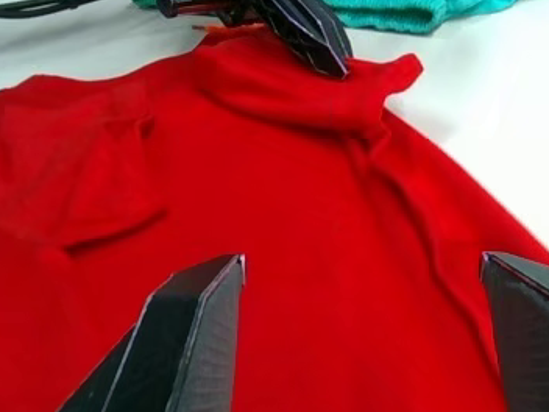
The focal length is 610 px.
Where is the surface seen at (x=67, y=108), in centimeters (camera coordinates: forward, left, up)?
(33.8, 11.0, 5.2)

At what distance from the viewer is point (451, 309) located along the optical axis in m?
0.214

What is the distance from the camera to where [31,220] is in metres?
0.265

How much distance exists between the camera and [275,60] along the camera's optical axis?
1.111ft

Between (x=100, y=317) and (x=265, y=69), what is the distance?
0.163 meters

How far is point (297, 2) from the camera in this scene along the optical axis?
333 millimetres

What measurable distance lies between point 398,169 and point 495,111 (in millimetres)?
82

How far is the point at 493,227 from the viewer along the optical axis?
0.792 feet

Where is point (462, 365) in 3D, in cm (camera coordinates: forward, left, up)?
(19.6, -6.1, -5.2)

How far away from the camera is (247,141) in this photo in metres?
0.305

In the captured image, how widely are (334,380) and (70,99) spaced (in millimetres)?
232

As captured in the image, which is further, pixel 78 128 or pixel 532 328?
pixel 78 128

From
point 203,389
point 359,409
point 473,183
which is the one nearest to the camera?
point 203,389

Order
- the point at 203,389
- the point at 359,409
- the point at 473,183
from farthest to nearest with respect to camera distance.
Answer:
the point at 473,183
the point at 359,409
the point at 203,389

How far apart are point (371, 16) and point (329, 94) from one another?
0.127m

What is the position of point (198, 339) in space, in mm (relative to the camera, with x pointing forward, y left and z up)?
(72, 9, -15)

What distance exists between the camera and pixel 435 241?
237mm

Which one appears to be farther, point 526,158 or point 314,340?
point 526,158

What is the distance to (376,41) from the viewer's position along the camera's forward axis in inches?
15.49

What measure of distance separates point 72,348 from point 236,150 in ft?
0.406

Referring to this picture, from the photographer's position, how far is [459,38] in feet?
1.260

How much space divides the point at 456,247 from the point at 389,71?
4.41 inches
